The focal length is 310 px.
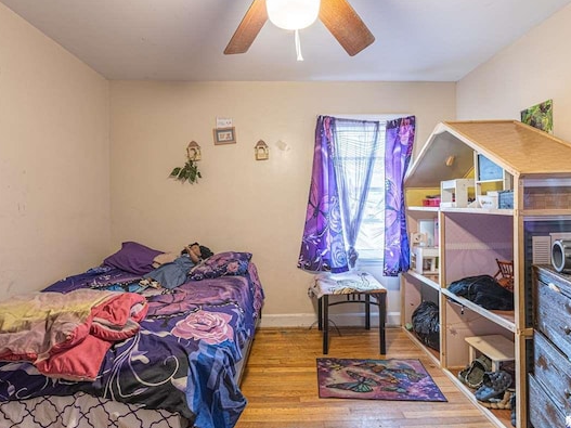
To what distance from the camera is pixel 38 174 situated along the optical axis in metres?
2.22

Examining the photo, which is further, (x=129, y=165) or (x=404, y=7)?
(x=129, y=165)

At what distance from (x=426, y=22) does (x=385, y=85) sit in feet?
3.50

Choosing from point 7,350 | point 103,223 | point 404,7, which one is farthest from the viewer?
point 103,223

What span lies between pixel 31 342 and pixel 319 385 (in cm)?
167

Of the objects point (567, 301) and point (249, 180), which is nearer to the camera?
point (567, 301)

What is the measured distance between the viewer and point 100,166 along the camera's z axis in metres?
2.96

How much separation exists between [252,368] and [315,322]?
3.19 ft

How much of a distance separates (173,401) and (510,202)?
72.4 inches

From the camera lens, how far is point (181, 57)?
2559 millimetres

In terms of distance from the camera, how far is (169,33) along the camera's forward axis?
2.17 metres

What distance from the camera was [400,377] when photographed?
2248 mm

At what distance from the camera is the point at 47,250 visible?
2.31 meters

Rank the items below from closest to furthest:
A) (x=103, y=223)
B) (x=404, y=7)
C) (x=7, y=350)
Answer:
(x=7, y=350)
(x=404, y=7)
(x=103, y=223)

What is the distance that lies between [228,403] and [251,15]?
1.81 metres

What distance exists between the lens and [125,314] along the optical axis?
5.06 ft

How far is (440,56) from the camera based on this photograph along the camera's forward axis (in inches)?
101

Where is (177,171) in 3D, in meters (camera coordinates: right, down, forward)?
(-1.06, -0.42, 3.07)

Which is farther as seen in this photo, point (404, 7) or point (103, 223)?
point (103, 223)

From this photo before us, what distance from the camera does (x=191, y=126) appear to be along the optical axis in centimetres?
309

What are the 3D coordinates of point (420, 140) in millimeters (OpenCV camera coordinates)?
(1377, -752, 3163)

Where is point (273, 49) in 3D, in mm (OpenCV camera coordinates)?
(-94, -1284, 2411)

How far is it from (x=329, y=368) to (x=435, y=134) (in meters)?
1.94
